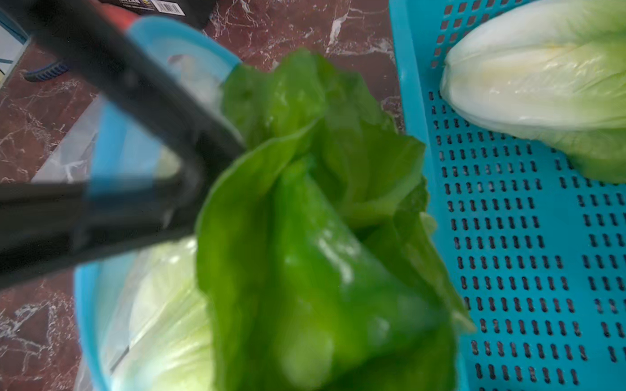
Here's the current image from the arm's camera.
how far away is the spot at <479, 152> from the camera in this shot
Options: 30.5 cm | 54.0 cm
Answer: 30.5 cm
The spot at <523, 74> and the spot at <479, 152>: distance?
Options: 4.5 cm | 1.4 cm | 2.5 cm | 8.1 cm
Answer: 8.1 cm
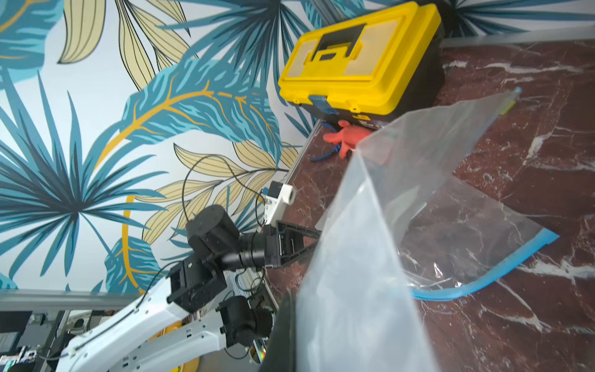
how far away is the spot at <448, 46> from the camera in this shot
Options: 47.0 cm | 29.9 cm
Answer: 47.0 cm
The spot at <307, 211> and the spot at <106, 359>: distance?
Options: 24.5 cm | 12.8 cm | 46.8 cm
Answer: 46.8 cm
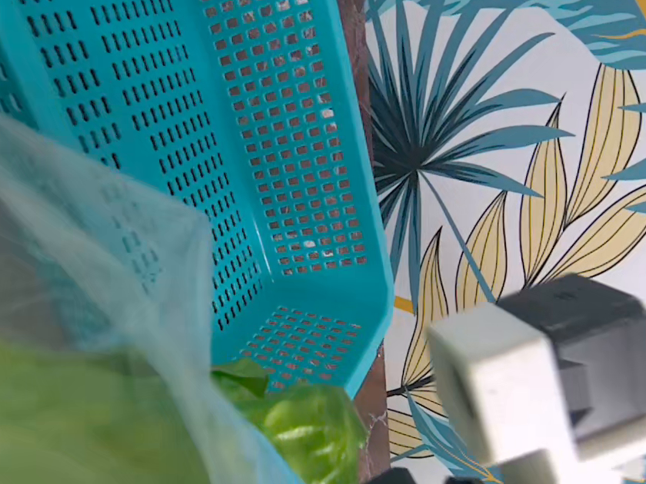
how far away is the spot at <365, 41> from the camera in this shot
Options: 71.3 cm | 136.3 cm
Answer: 71.3 cm
The spot at <462, 117> and the spot at <515, 337>: distance?
Options: 62.4 cm | 35.4 cm
Answer: 62.4 cm
